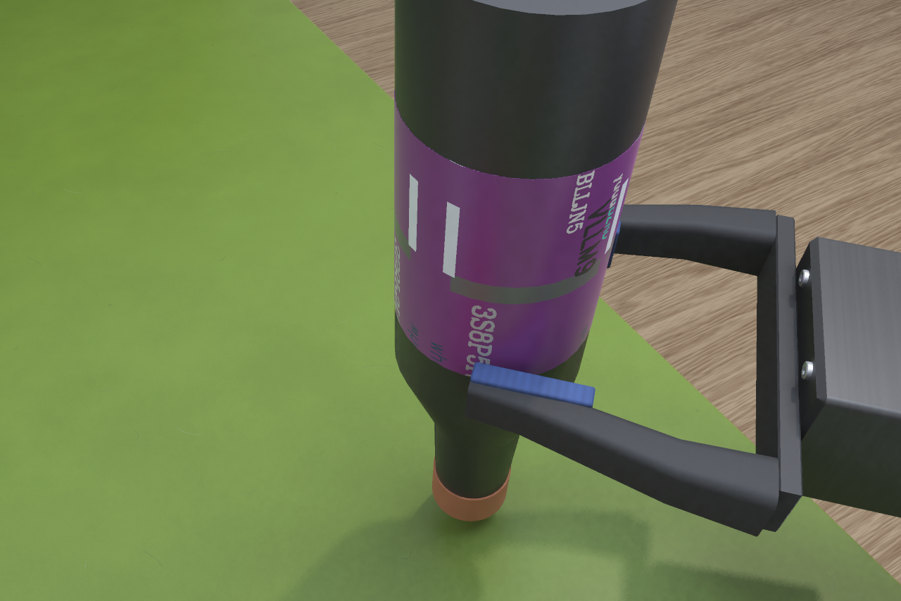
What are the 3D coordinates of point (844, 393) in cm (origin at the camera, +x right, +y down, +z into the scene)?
(9.9, 2.3, 22.6)

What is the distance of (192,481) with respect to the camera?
381mm

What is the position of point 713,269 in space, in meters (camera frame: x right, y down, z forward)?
(0.423, -0.050, 1.444)

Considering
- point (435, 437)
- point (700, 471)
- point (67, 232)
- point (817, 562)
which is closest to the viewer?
point (700, 471)

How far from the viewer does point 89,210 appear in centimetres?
51.5

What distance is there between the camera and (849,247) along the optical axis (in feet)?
0.853

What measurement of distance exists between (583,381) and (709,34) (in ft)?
5.860

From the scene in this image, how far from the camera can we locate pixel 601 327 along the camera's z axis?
443 millimetres

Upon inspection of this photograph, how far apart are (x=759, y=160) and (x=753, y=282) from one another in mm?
344

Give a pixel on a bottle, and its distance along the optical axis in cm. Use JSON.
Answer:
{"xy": [508, 200], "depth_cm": 19.9}

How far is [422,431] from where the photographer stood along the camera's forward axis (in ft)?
1.307

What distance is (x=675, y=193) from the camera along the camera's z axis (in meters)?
1.588

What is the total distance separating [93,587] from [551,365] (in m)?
0.212

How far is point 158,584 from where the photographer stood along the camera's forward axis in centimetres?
34.7

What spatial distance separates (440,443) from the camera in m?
0.319

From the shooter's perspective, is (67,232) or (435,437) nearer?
(435,437)

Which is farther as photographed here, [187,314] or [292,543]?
[187,314]

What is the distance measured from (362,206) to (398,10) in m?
0.330
